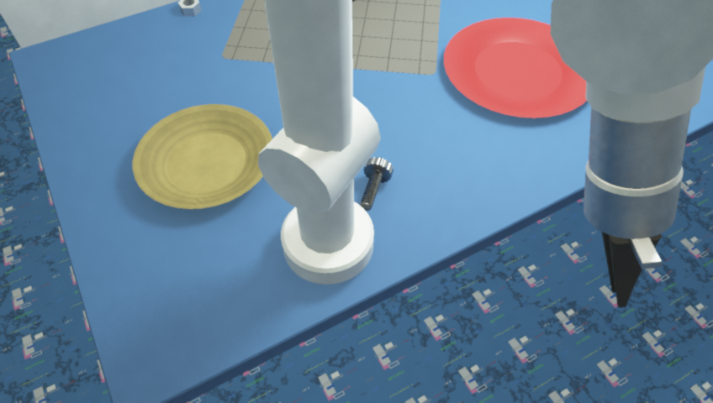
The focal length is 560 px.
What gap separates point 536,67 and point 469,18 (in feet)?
0.53

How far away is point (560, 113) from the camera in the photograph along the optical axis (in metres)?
0.81

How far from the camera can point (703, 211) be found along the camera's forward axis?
1.74 metres

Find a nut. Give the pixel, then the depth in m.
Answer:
[189,7], 0.970 m

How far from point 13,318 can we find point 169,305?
1159 millimetres

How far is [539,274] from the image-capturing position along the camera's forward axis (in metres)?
1.61

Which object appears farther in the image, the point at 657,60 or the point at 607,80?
the point at 607,80

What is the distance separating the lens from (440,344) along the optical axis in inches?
58.65

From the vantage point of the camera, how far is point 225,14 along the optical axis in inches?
38.80

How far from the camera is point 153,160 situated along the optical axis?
770 mm

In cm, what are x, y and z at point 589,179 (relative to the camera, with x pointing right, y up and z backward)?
(16.3, 1.6, -39.4)

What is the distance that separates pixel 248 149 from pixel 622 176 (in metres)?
0.53

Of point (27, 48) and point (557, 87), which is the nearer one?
point (557, 87)

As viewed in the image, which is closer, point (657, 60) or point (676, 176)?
point (657, 60)

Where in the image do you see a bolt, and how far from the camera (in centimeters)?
(376, 176), 73.3 centimeters

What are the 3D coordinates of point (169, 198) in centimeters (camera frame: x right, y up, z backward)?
(-24.0, 0.4, -72.5)

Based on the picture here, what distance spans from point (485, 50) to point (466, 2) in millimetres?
141

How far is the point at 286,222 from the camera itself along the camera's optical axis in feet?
2.23

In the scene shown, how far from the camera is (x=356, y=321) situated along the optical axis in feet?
5.02

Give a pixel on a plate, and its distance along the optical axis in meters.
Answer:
(513,69), 0.890 meters
